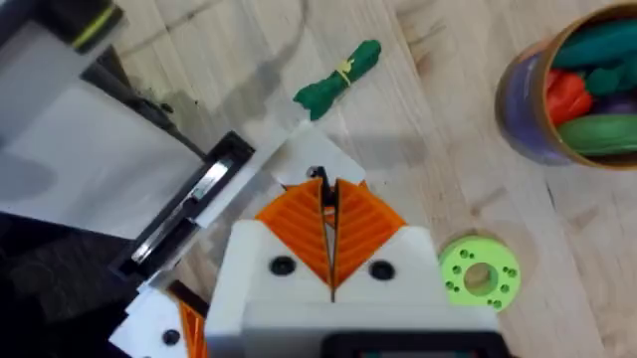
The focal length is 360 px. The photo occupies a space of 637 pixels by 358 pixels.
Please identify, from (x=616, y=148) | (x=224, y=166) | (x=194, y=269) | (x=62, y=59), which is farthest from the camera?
(x=194, y=269)

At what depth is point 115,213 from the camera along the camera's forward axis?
172mm

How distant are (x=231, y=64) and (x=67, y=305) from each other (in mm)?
1234

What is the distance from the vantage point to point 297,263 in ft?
0.459

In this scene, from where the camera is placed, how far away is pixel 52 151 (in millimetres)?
133

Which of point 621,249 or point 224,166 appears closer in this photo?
point 224,166

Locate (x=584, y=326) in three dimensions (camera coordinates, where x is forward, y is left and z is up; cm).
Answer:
(42.0, -30.2, -17.7)

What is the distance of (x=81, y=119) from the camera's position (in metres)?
0.135

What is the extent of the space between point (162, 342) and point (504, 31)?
420 mm

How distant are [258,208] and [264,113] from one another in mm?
103

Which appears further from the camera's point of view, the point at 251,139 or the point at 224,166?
the point at 251,139

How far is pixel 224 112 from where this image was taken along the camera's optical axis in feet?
1.271

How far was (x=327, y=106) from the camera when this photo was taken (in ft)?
1.250

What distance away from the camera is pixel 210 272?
0.403 meters

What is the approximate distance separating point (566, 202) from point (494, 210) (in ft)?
0.270

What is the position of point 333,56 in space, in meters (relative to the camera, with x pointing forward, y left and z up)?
(0.385, -0.011, 0.125)

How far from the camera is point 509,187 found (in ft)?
1.320
